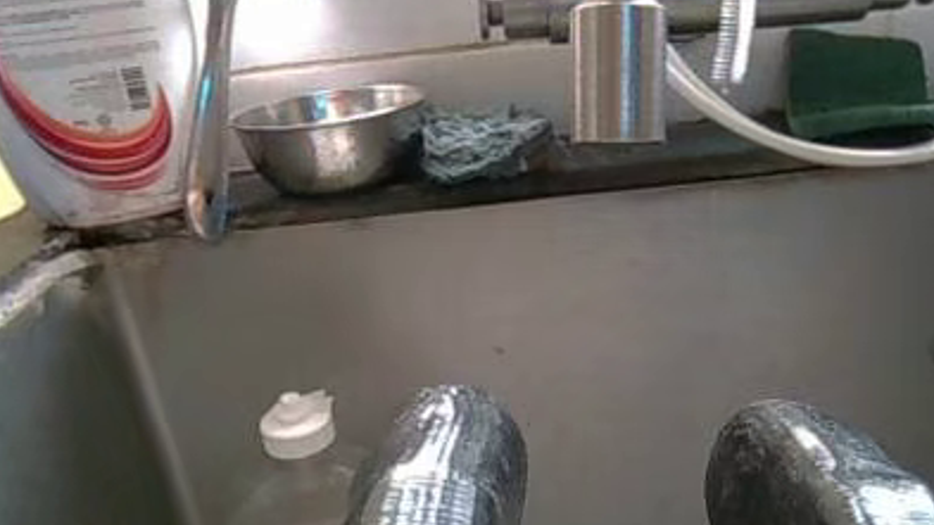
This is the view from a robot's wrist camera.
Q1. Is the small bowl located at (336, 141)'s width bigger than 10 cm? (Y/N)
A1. N.

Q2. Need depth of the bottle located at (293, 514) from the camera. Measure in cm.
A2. ~40.1 cm.

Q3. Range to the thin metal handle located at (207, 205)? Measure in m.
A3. ~0.406 m.

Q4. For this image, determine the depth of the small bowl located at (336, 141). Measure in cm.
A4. ~40.0 cm.

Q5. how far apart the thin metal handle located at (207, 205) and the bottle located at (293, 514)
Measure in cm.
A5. ~13.7 cm.

